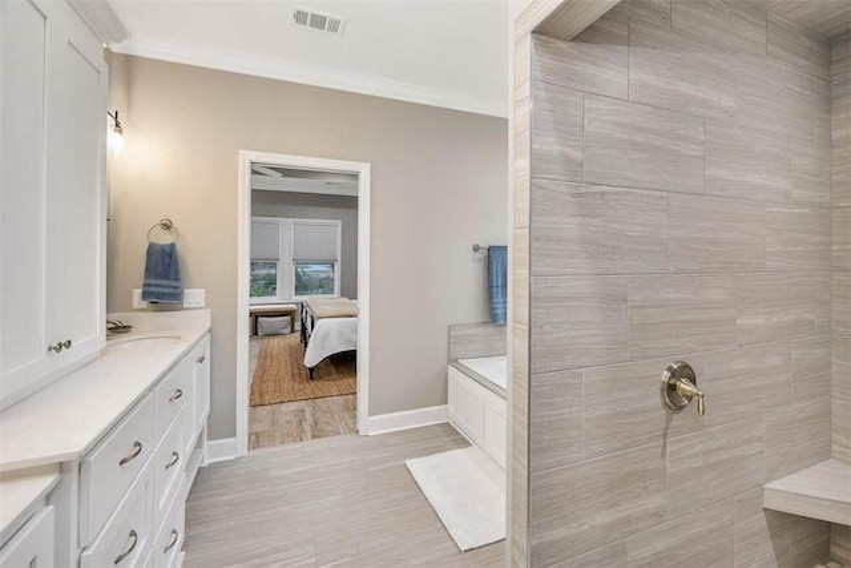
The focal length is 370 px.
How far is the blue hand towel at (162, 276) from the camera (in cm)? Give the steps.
Edge pixels: (165, 242), (161, 303)
Physical span: about 38.6 cm
Span in pixels = sqrt((165 - 161)^2 + (303 - 242)^2) = 61 px
Distance = focal length * physical span / span in pixels = 370 * 38.6 / 61 = 234.1 cm
